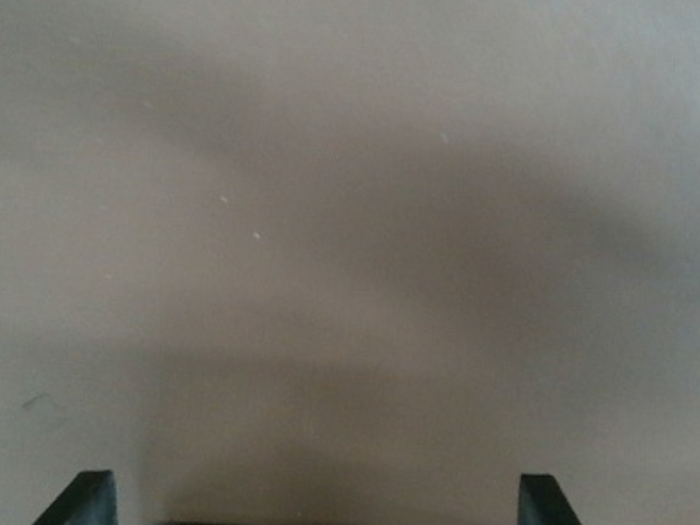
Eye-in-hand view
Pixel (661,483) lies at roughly 44.7 cm from the camera.
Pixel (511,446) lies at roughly 43.2 cm from the camera.
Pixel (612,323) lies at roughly 39.3 cm from the camera.
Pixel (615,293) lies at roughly 38.4 cm from the camera.
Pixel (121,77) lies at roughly 32.9 cm from the camera.
